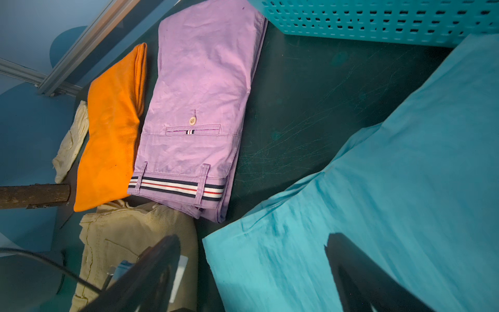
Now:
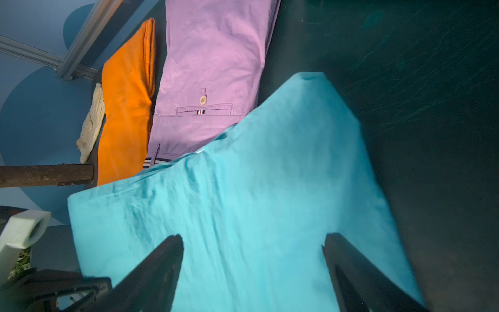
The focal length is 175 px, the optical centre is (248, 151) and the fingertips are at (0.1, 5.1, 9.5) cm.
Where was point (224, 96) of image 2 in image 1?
[213, 117]
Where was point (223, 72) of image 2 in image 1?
[212, 96]
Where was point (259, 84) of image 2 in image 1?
[245, 107]
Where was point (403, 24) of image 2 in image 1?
[362, 64]
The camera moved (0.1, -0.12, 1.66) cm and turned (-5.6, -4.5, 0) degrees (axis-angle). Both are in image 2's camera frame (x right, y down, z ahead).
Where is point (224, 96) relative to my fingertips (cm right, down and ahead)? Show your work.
Same point in image 1: (213, 117)
Lens distortion: small
Without the rotation = (213, 117) rotated by (5.6, 4.5, 0) degrees = (226, 99)
Shift in y = 99 - 96 = 3 px, too small to triangulate
Depth by eye: about 23.8 cm
Right of the camera: about -3.2 cm
Down from the camera: about -7.0 cm
From the fingertips = (right, down, depth) - fingertips = (-3.2, -7.0, 23.8) - (0.1, 5.1, 9.5) = (-3.3, -12.1, 14.3) cm
Between the fingers? no
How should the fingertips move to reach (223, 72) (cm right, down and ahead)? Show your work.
Same point in image 1: (212, 96)
Lens distortion: small
Without the rotation = (212, 96) rotated by (5.6, 4.5, 0) degrees = (225, 77)
Shift in y = 77 - 72 = 5 px, too small to triangulate
Depth by eye: about 24.6 cm
Right of the camera: about -3.5 cm
Down from the camera: about -10.3 cm
From the fingertips = (right, down, depth) - fingertips = (-3.5, -10.3, 24.6) - (0.1, 5.1, 9.5) = (-3.6, -15.4, 15.1) cm
Between the fingers? no
